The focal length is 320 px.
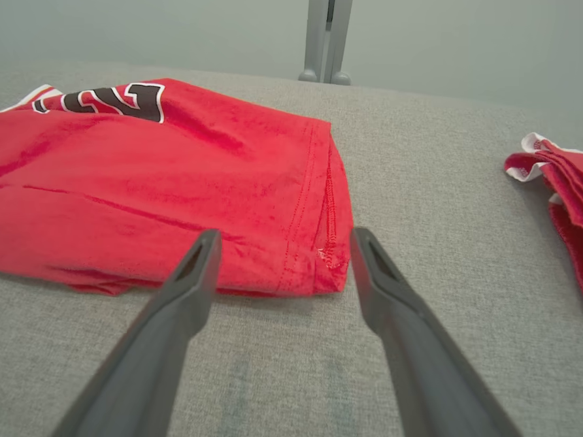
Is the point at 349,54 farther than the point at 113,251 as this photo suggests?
Yes

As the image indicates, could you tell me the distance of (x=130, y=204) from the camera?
0.17 m

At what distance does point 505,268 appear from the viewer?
0.22 metres

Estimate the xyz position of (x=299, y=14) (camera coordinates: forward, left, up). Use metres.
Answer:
(0.601, -0.016, 0.388)

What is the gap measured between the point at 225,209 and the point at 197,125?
0.09 metres

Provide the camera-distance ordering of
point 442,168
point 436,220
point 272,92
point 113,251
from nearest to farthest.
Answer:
point 113,251
point 436,220
point 442,168
point 272,92

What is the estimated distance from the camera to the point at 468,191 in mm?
263

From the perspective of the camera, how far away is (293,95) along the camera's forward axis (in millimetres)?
359

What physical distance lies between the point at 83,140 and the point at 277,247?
167 millimetres

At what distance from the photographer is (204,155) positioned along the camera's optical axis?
0.765 ft

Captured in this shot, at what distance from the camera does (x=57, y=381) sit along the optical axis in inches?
6.27

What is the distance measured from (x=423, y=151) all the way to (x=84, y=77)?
385 mm

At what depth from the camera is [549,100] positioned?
66.0 cm

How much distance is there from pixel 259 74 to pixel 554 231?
618 millimetres

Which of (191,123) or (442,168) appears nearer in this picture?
(191,123)

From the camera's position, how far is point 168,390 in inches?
2.65

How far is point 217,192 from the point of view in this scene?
0.20 m

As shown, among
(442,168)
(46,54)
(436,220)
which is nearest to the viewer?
(436,220)

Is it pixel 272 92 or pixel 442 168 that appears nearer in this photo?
pixel 442 168

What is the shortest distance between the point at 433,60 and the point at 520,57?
154mm

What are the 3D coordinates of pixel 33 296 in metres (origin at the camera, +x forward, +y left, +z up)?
(0.183, 0.156, -0.047)

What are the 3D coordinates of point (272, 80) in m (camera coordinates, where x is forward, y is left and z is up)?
(0.388, 0.022, 0.168)

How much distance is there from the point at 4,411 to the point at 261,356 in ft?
0.44
